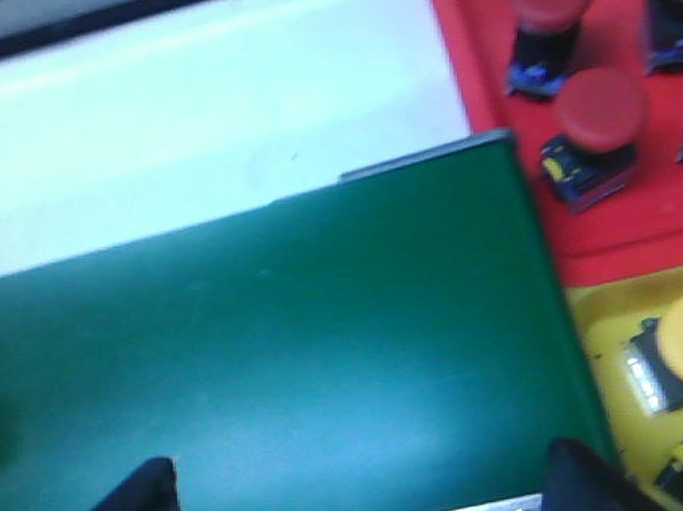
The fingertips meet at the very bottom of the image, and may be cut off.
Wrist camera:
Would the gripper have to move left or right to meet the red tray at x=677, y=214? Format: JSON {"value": "right"}
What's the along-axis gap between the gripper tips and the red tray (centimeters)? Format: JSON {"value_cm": 25.1}
